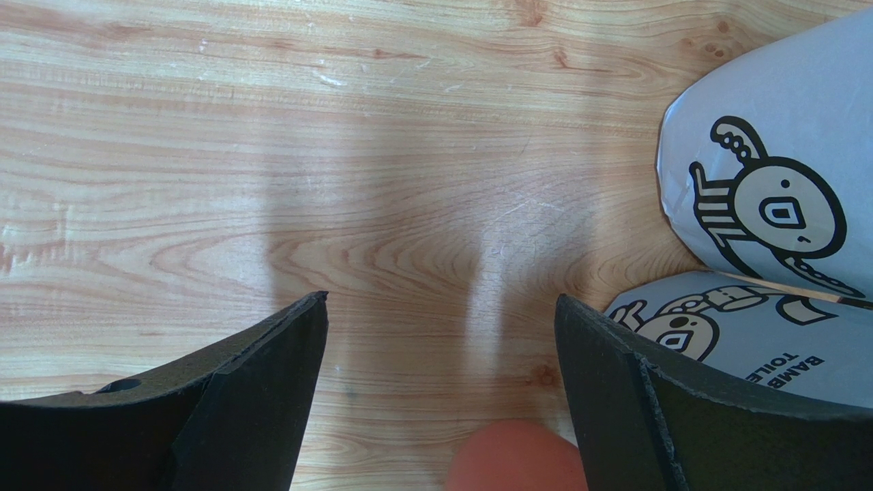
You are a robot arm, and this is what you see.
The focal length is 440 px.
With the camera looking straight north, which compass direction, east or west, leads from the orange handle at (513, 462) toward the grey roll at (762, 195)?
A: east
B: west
A: east

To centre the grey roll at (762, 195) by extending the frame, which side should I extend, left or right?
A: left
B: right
B: right

